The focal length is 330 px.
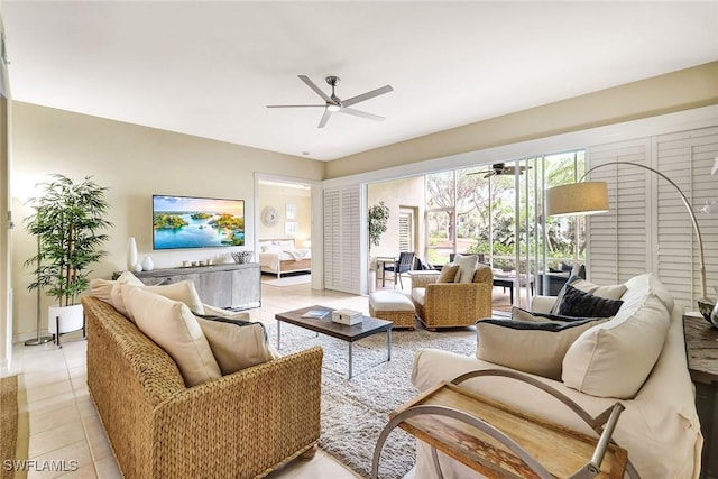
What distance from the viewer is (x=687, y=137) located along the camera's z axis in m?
3.05

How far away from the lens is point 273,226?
33.0ft

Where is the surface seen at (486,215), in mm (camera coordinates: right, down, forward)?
(3204, -593, 8242)

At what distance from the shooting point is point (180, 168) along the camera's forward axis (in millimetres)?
4816

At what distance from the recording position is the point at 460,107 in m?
3.92

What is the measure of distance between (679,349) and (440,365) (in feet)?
3.10

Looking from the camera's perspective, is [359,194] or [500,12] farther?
[359,194]

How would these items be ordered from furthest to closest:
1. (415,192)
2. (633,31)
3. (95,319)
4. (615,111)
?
(415,192) > (615,111) > (633,31) > (95,319)

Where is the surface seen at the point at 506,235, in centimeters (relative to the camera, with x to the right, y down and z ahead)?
(336, -10, 747)

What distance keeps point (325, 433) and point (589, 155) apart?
3816 mm

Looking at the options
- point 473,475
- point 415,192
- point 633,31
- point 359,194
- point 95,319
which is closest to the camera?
point 473,475

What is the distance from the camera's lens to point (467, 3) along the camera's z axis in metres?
2.13

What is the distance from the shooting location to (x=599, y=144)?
3.53 m

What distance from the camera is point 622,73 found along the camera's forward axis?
313cm

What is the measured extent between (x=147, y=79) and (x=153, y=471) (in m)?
3.33

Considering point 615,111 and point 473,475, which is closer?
point 473,475

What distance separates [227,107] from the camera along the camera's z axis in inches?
151

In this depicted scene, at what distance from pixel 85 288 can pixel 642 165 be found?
5977mm

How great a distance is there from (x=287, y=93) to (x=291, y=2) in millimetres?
1390

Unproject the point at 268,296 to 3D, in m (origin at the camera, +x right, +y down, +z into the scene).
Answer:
(-1.65, 1.05, 5.99)

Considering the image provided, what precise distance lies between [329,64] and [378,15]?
753mm

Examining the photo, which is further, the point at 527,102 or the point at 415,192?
the point at 415,192

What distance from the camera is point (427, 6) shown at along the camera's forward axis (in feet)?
7.05
